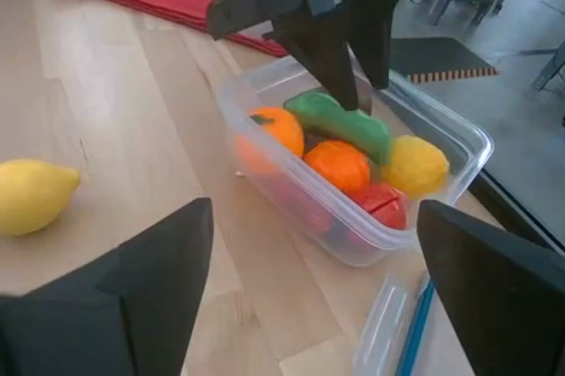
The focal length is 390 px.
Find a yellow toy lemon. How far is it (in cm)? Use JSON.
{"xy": [19, 195], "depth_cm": 21.8}
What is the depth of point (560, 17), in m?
3.878
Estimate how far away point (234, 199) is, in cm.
29.8
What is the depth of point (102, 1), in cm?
46.2
